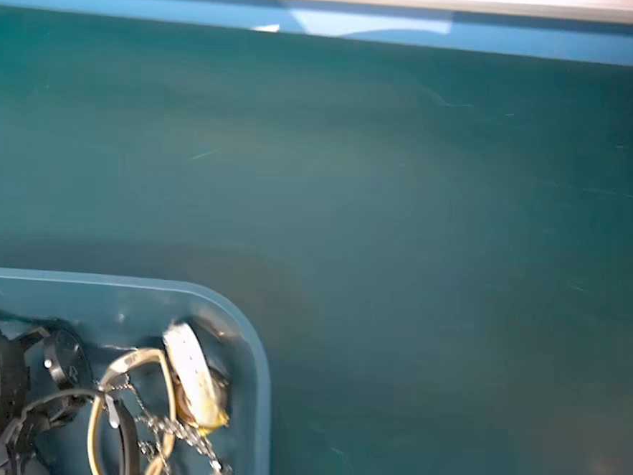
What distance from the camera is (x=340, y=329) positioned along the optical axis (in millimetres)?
319

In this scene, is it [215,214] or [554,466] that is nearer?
[554,466]

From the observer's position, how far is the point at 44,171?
0.348 m

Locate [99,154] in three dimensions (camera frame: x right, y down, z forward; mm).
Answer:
(-172, -63, 363)

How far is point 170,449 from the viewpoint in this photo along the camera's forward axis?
24.4 cm

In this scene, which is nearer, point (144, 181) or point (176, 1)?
point (144, 181)

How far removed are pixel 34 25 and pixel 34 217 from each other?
216 mm

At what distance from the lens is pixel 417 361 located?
1.036 ft

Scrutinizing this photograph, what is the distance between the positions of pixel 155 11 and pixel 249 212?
225 mm

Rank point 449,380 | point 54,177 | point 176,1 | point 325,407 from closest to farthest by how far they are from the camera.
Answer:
1. point 325,407
2. point 449,380
3. point 54,177
4. point 176,1

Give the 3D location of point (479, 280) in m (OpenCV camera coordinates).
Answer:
(0.099, 0.028, 0.353)

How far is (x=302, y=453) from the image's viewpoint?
275 millimetres

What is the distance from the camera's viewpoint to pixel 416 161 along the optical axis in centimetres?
39.9

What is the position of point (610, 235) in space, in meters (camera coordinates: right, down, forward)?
(0.184, 0.003, 0.385)

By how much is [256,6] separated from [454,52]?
169 mm

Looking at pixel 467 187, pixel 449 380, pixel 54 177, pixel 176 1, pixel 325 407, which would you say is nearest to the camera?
pixel 325 407

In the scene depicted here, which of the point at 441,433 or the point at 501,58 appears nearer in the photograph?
the point at 441,433

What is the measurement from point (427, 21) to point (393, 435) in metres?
0.315

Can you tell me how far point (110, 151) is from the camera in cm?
36.6

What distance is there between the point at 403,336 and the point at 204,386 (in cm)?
13.8

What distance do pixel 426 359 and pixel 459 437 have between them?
44 mm

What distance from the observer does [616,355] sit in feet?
1.113

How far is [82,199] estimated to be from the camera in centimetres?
33.9
